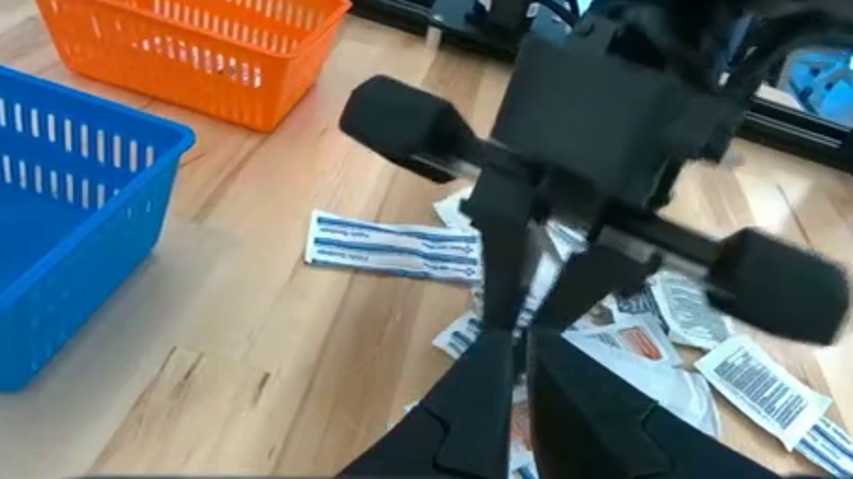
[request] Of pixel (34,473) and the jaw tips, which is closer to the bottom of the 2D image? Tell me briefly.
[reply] Pixel (34,473) is closer to the bottom edge than the jaw tips.
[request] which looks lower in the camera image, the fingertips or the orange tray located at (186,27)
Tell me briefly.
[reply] In the camera image, the fingertips appear lower than the orange tray located at (186,27).
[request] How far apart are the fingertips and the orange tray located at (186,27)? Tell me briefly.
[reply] It's 301 millimetres.
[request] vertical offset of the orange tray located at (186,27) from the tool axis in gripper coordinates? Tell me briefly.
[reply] Move 60 millimetres up.
